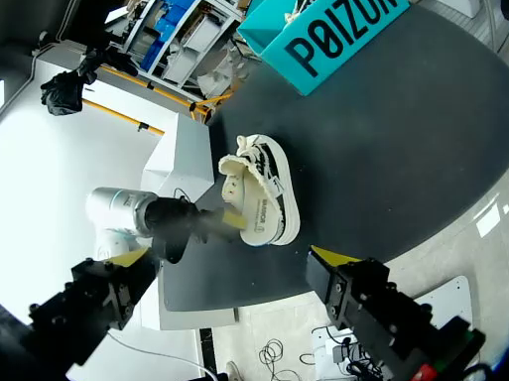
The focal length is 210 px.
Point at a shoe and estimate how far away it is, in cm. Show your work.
Position in the image: (257, 191)
Edges: (224, 198), (291, 184)
Size in pixels = sqrt((291 - 224)^2 + (198 - 184)^2) = 68 px
Actual size ≈ 12.9 cm
Depth = focal length * actual size / size in pixels = 210 * 12.9 / 68 = 39.8 cm
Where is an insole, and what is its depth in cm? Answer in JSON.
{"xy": [260, 213], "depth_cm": 34.4}
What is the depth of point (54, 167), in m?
1.285
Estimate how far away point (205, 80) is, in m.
2.551
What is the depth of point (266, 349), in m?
1.014
